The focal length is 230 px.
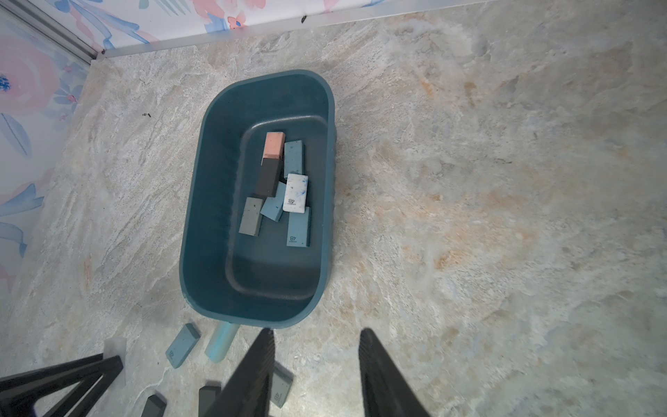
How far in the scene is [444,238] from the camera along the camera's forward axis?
0.781ft

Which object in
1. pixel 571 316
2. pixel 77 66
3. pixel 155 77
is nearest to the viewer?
pixel 571 316

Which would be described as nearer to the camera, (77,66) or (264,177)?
(264,177)

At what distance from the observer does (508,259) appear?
0.717ft

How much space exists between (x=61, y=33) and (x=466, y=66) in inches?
30.66

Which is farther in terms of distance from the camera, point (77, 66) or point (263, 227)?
point (77, 66)

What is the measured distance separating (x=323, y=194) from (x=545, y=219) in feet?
0.71

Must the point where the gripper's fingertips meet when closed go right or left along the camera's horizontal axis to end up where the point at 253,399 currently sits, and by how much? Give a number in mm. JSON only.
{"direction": "left", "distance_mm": 19}

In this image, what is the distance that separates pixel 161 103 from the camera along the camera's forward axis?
0.41m

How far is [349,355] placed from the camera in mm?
243

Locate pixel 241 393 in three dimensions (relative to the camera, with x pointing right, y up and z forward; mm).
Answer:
(-20, -46, 63)

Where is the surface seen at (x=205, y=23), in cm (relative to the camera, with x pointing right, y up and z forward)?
(-20.3, 31.1, 42.2)

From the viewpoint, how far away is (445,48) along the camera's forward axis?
0.914 feet

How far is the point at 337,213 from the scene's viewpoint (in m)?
0.28

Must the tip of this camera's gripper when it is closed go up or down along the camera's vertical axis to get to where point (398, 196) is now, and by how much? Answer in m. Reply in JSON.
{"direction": "up", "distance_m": 0.063}

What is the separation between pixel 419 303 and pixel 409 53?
27.5 centimetres

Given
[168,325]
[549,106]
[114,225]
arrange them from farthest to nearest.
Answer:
[114,225], [168,325], [549,106]

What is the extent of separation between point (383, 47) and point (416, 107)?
0.09m

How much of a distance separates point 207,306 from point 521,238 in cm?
31.1

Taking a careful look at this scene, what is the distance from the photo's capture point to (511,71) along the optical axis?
251 mm

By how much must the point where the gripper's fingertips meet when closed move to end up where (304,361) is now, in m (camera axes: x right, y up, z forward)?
(-0.015, -0.104, 0.159)

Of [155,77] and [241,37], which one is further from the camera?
[155,77]

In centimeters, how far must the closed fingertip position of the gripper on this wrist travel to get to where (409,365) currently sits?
18.1

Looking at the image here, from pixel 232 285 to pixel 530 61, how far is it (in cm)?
40.8

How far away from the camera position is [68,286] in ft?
1.29

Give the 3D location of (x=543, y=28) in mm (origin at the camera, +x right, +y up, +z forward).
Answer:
(241, 179, 250)

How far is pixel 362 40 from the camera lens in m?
0.31
